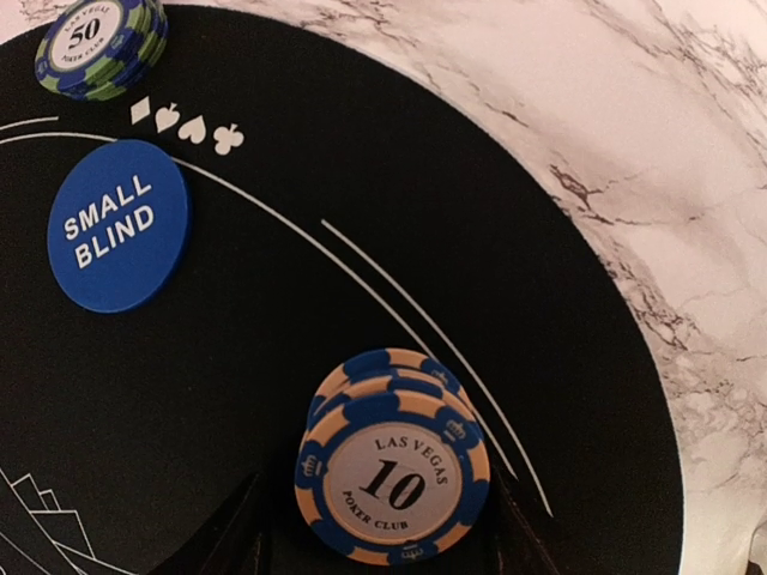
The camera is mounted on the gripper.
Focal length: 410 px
Q1. Describe the move, relative to the hand, that would put the fingertips at the blue small-blind disc. Report lengths in metres. Tell me briefly.
A1. I'd say 0.069m left, 0.060m up and 0.032m forward.

